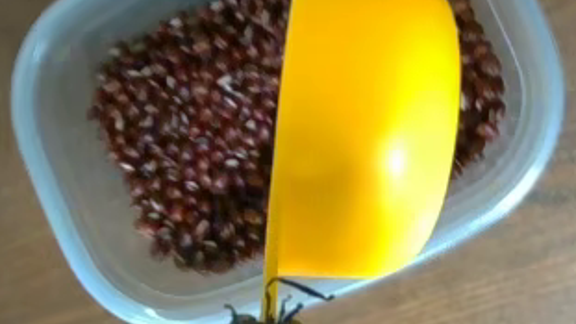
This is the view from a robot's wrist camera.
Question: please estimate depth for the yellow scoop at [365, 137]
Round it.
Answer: 11 centimeters

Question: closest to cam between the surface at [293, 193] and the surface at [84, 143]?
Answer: the surface at [293, 193]

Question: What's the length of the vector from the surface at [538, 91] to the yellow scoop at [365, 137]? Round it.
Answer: 7 centimeters

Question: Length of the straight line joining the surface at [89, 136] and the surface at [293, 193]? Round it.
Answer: 12 centimeters

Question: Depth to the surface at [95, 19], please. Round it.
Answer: 19 centimeters

